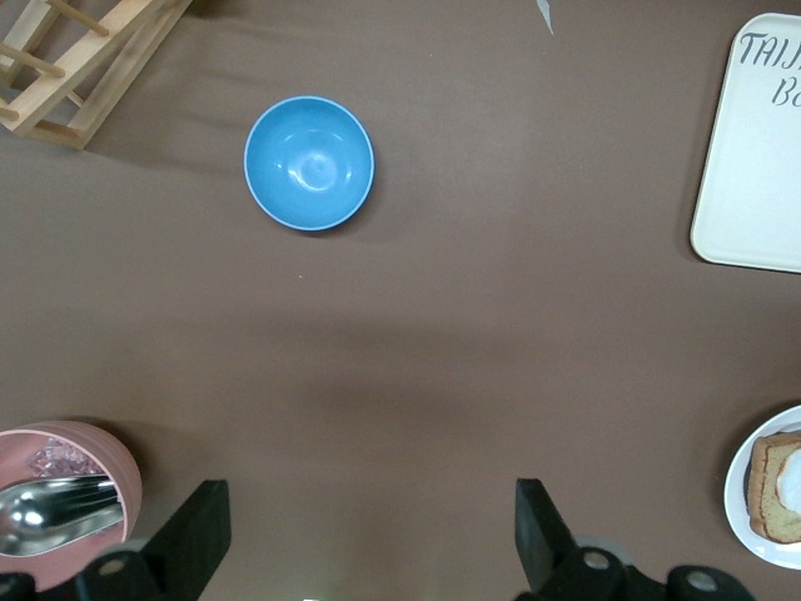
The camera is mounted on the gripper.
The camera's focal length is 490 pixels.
To keep the part of the pink bowl at pixel <56, 566> in the shot while discarding one half, right or left, which half goes?
(A) left
(B) right
B
Taking min over x of the image's centre point and the pink bowl at pixel <56, 566>, which would be picked, the centre or the object?
(A) the centre
(B) the object
B
